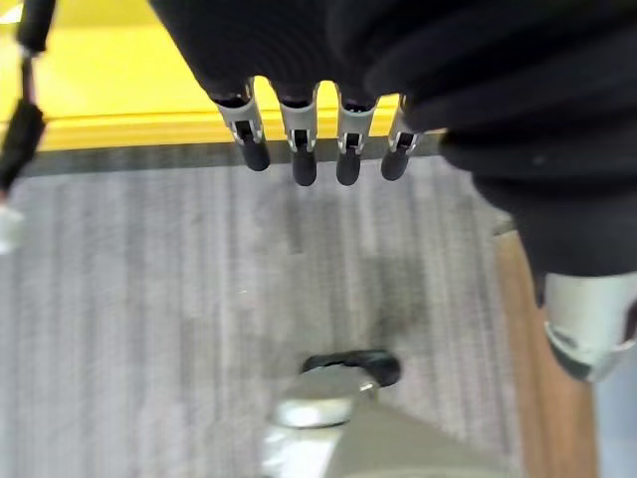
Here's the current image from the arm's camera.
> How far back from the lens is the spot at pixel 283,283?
About 58.3 centimetres
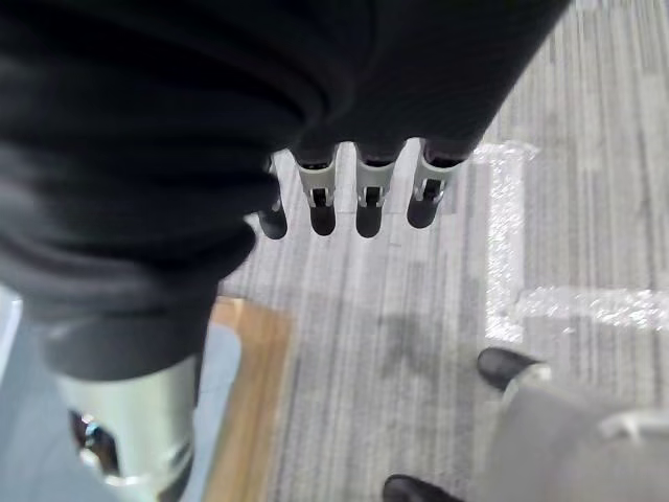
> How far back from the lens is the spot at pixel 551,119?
About 57.4 centimetres
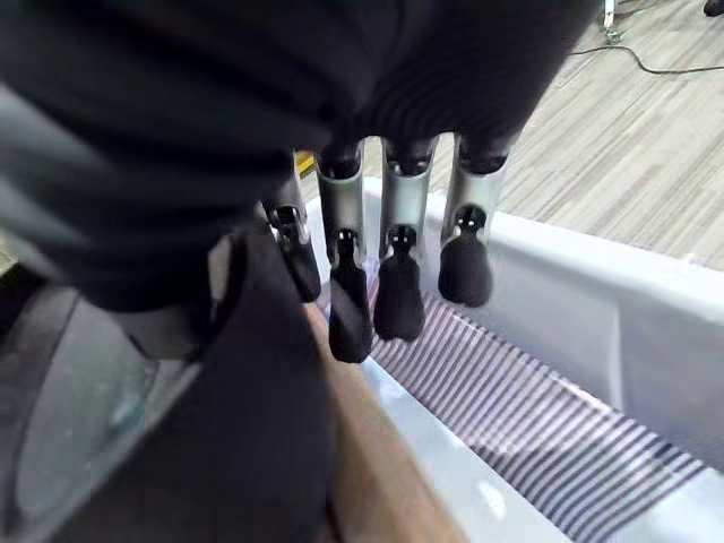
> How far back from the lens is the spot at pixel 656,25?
About 104.3 centimetres
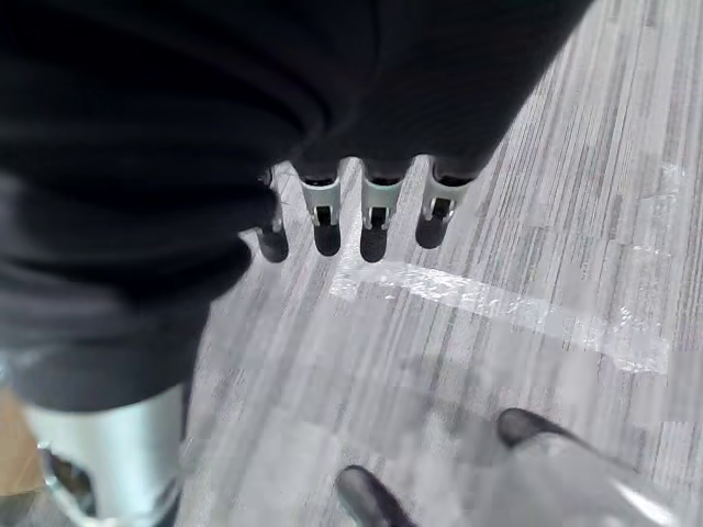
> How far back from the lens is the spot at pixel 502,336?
About 55.6 centimetres
